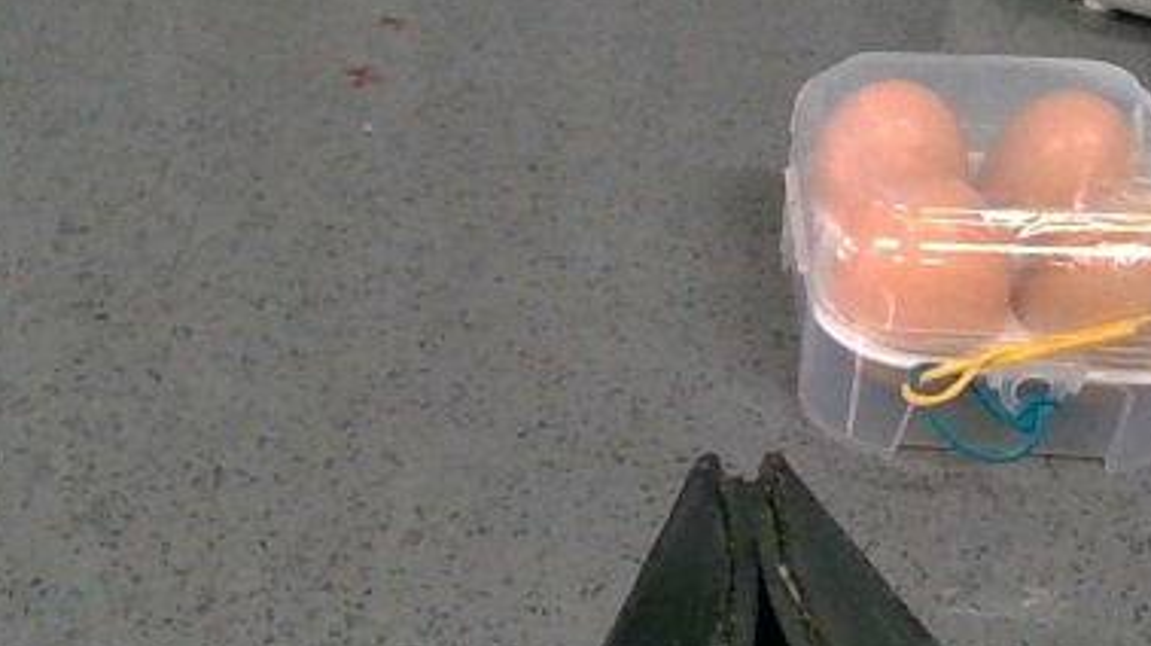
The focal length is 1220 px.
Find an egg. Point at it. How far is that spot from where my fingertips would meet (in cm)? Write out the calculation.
Where the fingertips would meet: at (719, 500), depth ≈ 10.2 cm
Egg: at (1064, 150), depth ≈ 31.4 cm
Ahead = object depth − fingertip depth = 31.4 − 10.2 = 21.2 cm
Right of the fingertips ≈ 10.8 cm
Down from the fingertips ≈ -4.5 cm
Distance = √(ahead² + right² + down²) = √(21.2² + 10.8² + (-4.5)²) = 24.2 cm
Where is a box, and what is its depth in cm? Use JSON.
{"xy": [1012, 242], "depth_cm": 27.4}
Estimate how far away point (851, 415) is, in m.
0.29
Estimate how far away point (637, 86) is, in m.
0.45
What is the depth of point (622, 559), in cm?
26.4
